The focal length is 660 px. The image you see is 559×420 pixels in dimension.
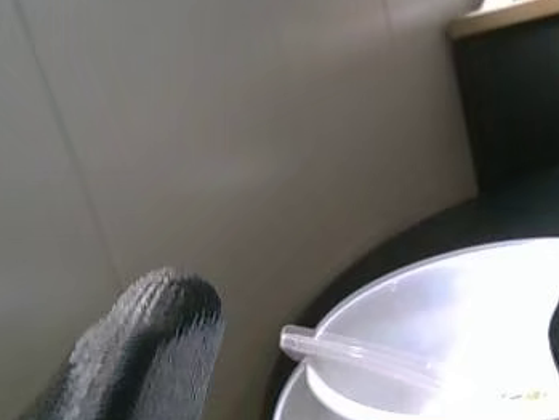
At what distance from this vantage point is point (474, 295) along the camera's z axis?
0.946ft

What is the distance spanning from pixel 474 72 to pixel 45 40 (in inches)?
22.93

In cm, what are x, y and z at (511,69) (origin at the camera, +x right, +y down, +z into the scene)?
(28.0, -16.9, 75.9)

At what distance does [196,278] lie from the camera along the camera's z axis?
0.314 feet

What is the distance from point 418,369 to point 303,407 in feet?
0.205

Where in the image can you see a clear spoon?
[353,356]

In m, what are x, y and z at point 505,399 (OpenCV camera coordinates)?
(0.092, 0.077, 0.252)

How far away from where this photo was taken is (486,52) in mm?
768

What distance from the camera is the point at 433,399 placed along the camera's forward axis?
10.04 inches

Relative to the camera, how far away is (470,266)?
11.45 inches

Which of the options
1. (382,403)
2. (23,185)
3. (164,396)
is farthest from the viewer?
(23,185)

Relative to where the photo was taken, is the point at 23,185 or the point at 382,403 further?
the point at 23,185

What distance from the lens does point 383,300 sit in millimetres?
289

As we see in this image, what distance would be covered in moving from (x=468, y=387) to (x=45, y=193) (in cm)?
21.6

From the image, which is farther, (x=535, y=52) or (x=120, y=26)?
(x=535, y=52)

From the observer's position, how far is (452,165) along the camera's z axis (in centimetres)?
76.0

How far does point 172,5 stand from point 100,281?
17.4 cm

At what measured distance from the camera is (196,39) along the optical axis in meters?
0.417
